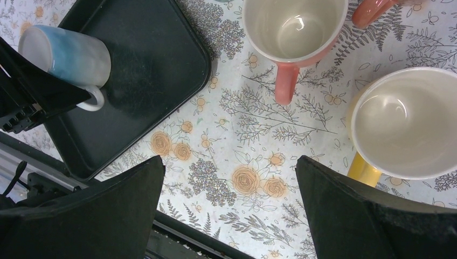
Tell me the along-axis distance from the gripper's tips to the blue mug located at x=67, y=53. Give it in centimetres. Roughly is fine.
21

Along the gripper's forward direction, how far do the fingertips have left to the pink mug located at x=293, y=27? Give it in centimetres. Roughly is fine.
19

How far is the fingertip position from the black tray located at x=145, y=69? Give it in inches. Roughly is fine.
11

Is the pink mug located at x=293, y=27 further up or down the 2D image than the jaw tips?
up

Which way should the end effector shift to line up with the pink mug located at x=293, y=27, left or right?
right

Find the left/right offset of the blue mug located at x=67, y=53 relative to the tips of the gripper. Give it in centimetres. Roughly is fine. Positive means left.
22

